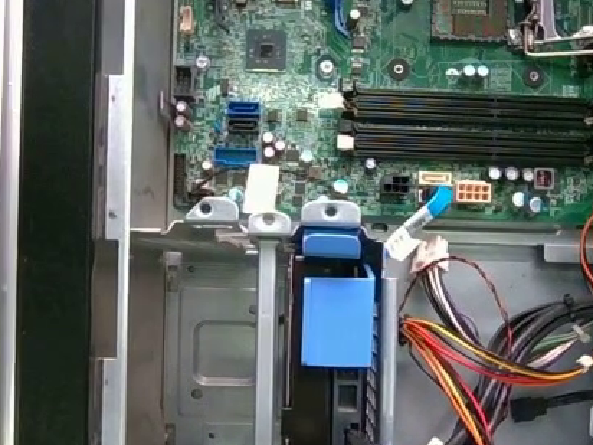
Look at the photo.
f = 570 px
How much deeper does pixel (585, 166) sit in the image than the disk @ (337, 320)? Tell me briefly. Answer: Pixel (585, 166) is farther by 14.5 cm.
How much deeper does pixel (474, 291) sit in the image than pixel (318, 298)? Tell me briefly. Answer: Pixel (474, 291) is farther by 14.9 cm.
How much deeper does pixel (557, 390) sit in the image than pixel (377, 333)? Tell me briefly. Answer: Pixel (557, 390) is farther by 13.7 cm.
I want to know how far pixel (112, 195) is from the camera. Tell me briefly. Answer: About 15.8 cm.
